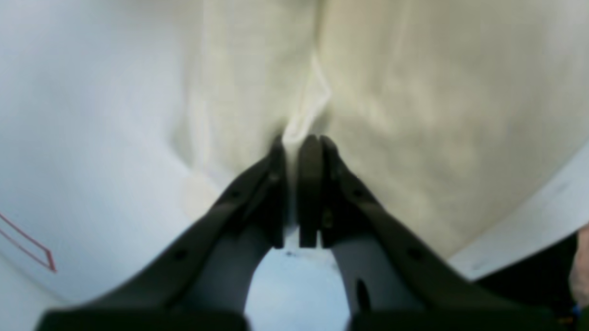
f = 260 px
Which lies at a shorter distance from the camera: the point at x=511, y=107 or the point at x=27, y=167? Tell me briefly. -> The point at x=511, y=107 is nearer.
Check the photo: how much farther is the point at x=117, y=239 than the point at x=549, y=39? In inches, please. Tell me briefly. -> Something like 7.4 inches.
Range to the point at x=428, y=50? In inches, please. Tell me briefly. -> Estimated at 4.0 inches.
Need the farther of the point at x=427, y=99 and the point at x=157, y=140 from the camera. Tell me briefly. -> The point at x=157, y=140, by depth.
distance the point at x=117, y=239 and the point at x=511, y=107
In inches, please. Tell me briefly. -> It comes to 13.4 inches.
